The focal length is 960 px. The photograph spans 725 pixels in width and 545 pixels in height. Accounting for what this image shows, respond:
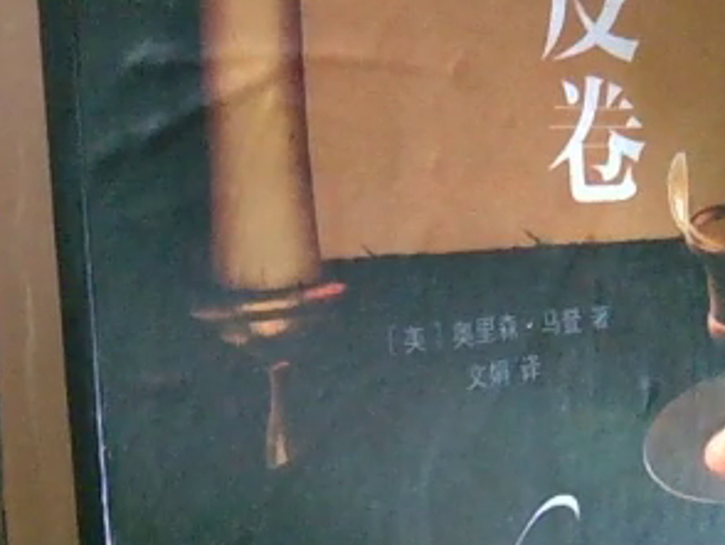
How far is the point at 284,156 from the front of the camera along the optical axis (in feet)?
0.32

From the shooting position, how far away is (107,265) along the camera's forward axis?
0.09 meters

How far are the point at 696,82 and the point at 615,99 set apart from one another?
1.5cm

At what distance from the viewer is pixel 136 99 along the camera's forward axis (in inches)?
3.45

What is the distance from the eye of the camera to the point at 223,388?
0.09 meters

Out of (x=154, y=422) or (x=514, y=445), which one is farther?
(x=514, y=445)

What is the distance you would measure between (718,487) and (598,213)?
0.04m

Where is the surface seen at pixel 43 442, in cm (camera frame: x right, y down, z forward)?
(-2.9, 1.5, 8.3)

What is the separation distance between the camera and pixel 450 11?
0.11 m

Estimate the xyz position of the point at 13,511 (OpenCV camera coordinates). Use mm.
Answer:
(-32, 22, 83)

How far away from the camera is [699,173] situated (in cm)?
13.0

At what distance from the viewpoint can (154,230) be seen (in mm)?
88

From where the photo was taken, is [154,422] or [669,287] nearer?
[154,422]

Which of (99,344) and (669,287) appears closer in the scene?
(99,344)

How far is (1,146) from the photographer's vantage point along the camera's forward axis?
8.3cm

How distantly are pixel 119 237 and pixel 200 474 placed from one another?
0.078 ft

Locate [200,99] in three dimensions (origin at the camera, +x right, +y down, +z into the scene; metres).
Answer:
(-0.016, -0.016, 0.091)

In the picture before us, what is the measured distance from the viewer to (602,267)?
12.0cm

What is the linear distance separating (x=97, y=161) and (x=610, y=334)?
0.07 m

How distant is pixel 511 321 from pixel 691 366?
30mm
